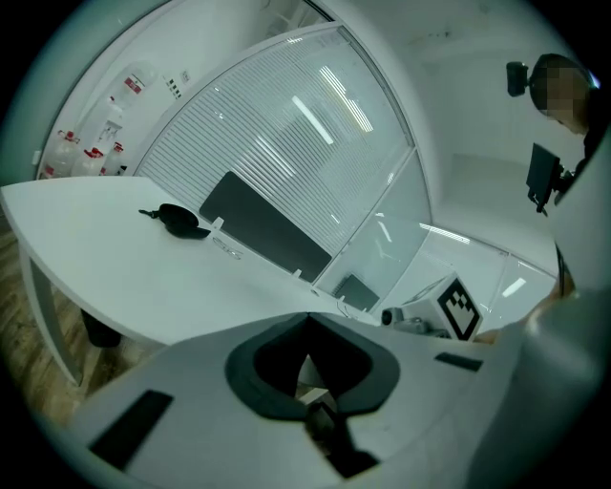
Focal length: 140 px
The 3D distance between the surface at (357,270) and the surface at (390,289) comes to 90.2cm.
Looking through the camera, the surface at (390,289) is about 168.0cm away.
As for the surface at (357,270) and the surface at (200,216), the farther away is the surface at (357,270).
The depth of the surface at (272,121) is 56.1cm.
